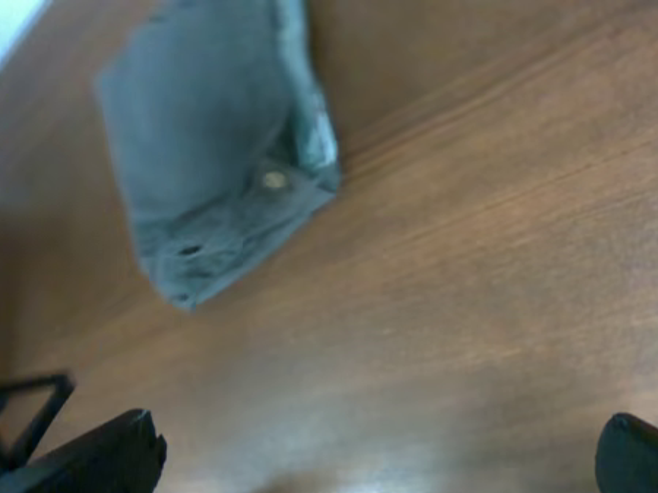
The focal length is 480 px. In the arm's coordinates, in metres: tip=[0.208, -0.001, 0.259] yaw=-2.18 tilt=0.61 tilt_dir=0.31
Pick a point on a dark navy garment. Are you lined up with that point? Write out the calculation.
Dark navy garment: pixel (212, 100)
Spot straight below the gripper: (569, 287)
Gap right in the image ≈ -0.306 m
Gap up in the image ≈ 0.156 m
Image right, in the arm's axes = (cos(yaw), sin(yaw)) = (cos(-2.18), sin(-2.18)) = (-0.572, -0.820)
Image up, in the arm's axes = (-sin(yaw), cos(yaw)) = (0.820, -0.572)
Move = gap right × image right + gap up × image up = -0.306 × (-0.572, -0.820) + 0.156 × (0.820, -0.572) = (0.303, 0.162) m
Target = tip + move = (0.208, -0.001) + (0.303, 0.162) = (0.511, 0.161) m
Length of the move = √(0.303² + 0.162²) = 0.344 m
Lined up (within 0.02 m)? 0.344 ≥ 0.02, so no
